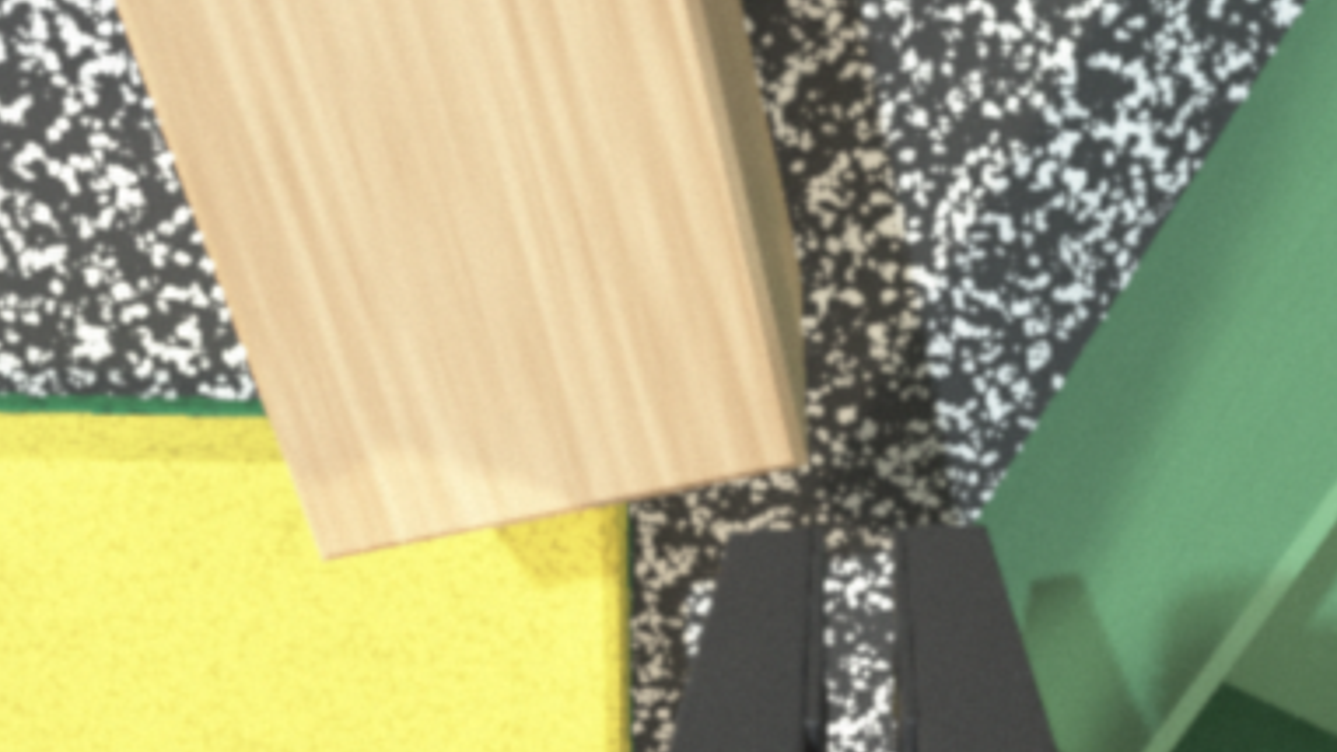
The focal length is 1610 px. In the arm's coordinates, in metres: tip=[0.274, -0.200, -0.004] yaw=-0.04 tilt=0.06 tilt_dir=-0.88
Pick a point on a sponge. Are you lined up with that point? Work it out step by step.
Sponge: pixel (215, 641)
Going straight down, the gripper lands at: (829, 294)
Offset right in the picture ≈ -0.086 m
Offset up in the picture ≈ -0.039 m
Picture right, in the arm's axes = (cos(yaw), sin(yaw)) = (cos(-0.04), sin(-0.04)) = (0.999, -0.040)
Picture up, in the arm's axes = (-sin(yaw), cos(yaw)) = (0.040, 0.999)
Move = offset right × picture right + offset up × picture up = -0.086 × (0.999, -0.040) + (-0.039) × (0.040, 0.999) = (-0.087, -0.036) m
Target = tip + move = (0.274, -0.200) + (-0.087, -0.036) = (0.187, -0.236) m
Length of the move = √((-0.087)² + (-0.036)²) = 0.094 m
Lined up (within 0.02 m)? 0.094 ≥ 0.02, so no
